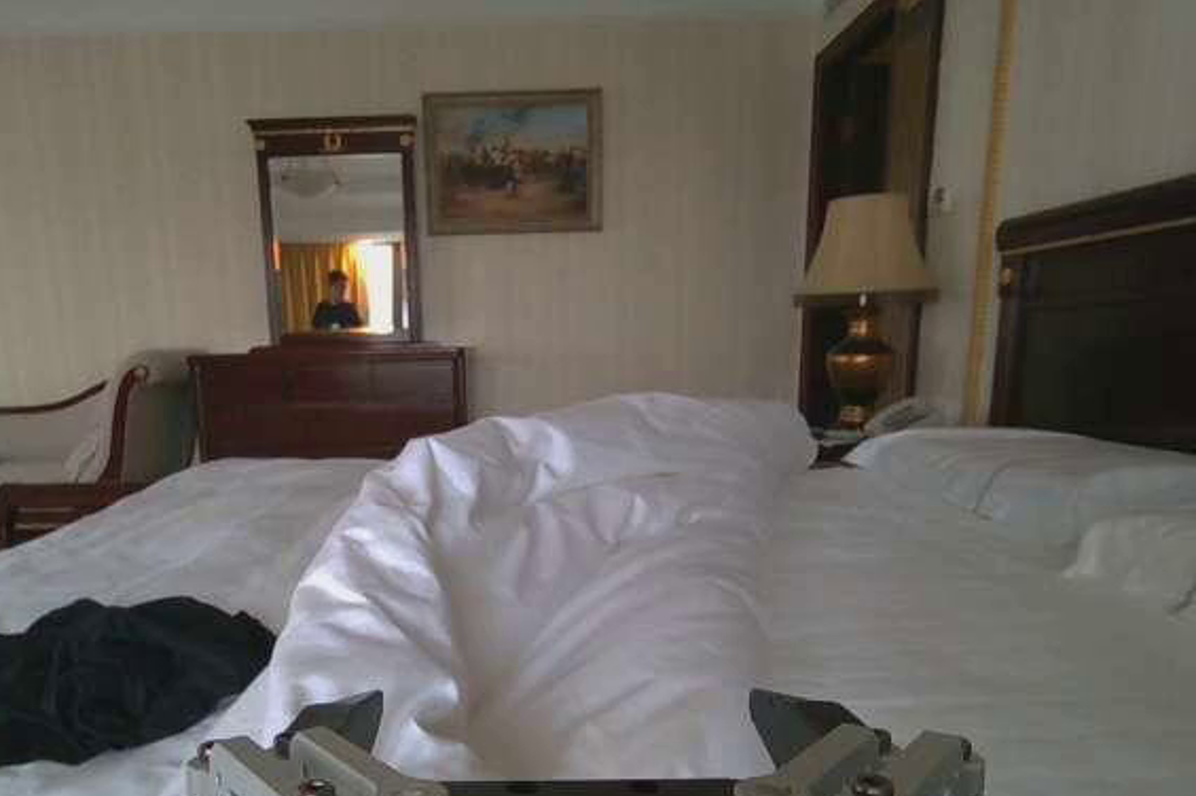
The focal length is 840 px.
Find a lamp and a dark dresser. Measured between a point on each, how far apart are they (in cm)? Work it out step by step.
Lamp: pixel (868, 257), depth: about 247.5 cm
Dark dresser: pixel (318, 399), depth: about 347.9 cm
Difference in the image plane: about 190.2 cm
Depth difference = 347.9 - 247.5 = 100.4 cm
Distance = sqrt(difference in the image plane^2 + depth difference^2) = sqrt(190.2^2 + 100.4^2) = 215.1 cm
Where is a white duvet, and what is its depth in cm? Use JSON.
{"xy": [540, 581], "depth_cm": 71.0}
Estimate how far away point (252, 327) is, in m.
3.850
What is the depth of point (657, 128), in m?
3.663
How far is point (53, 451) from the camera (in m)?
3.830
